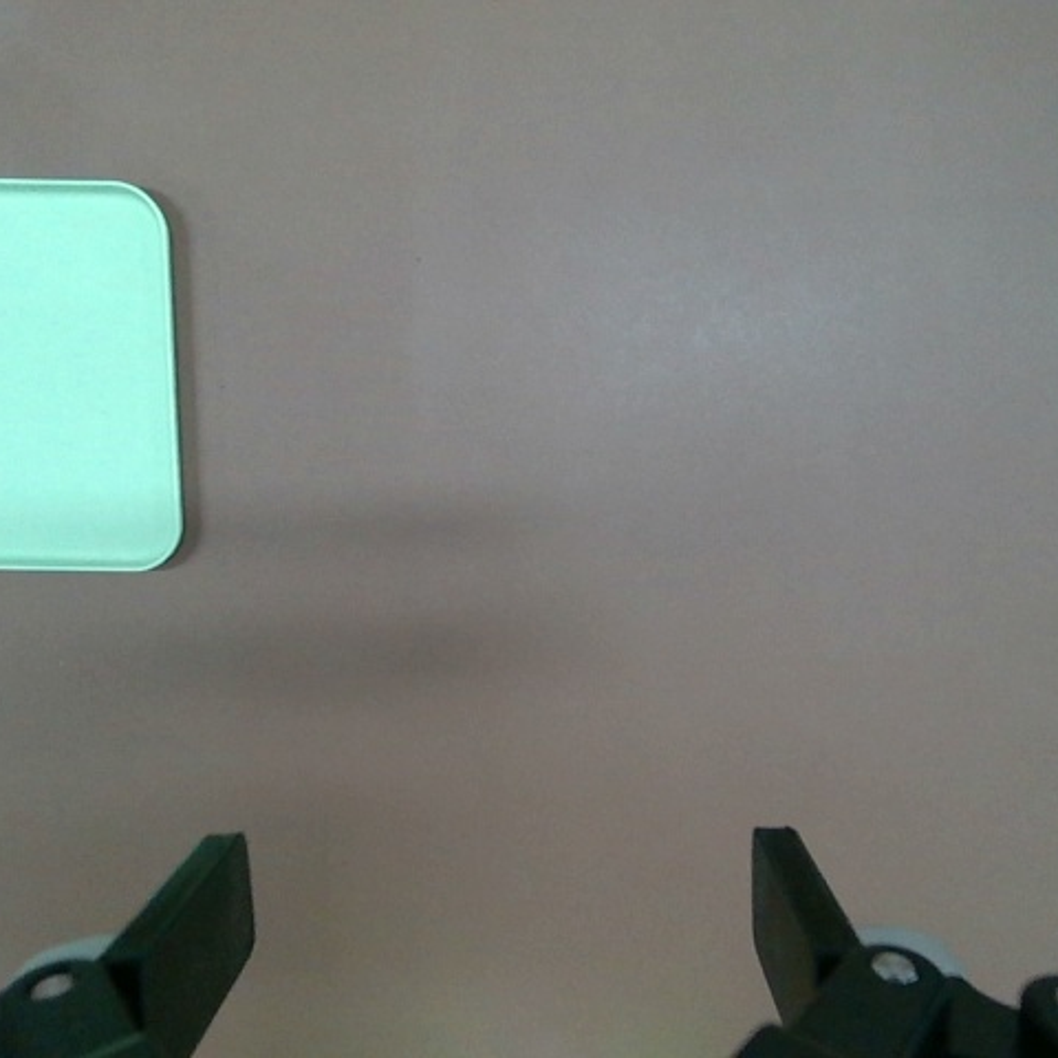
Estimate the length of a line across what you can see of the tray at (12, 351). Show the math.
True size ~ 26.7 cm
Edges: (15, 181), (15, 567)
Size in the image = 567 - 181 = 386 px
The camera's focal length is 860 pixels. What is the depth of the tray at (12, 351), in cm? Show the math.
Distance from the camera = focal length * true size / size in the image = 860 * 26.7 / 386 = 59.5 cm
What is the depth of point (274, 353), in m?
0.59
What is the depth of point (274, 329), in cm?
58.7
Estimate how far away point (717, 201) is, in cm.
57.2
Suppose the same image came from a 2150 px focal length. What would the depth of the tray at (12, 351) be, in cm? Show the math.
Distance from the camera = focal length * true size / size in the image = 2150 * 26.7 / 386 = 148.7 cm
